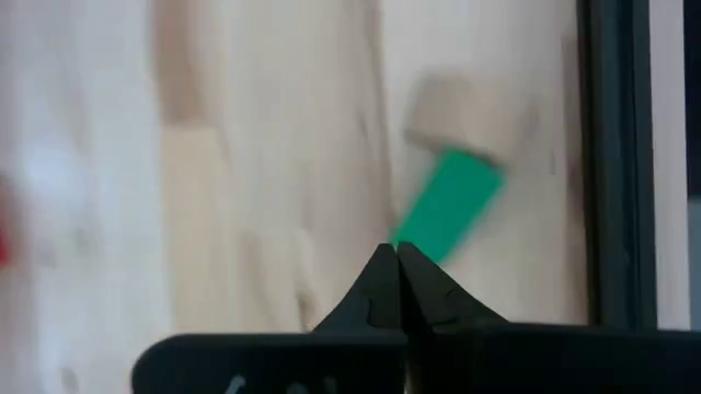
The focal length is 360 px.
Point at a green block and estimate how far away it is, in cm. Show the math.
Pixel: (466, 181)
Edge pixels: (421, 192), (473, 223)
Size in pixels = √((473 - 421)² + (223 - 192)²) = 61 px
Physical size ≈ 2.8 cm
Depth = focal length · physical size / size in pixels = 360 · 2.8 / 61 = 16.5 cm
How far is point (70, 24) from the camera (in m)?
0.204
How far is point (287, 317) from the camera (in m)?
0.192
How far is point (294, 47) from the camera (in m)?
0.186
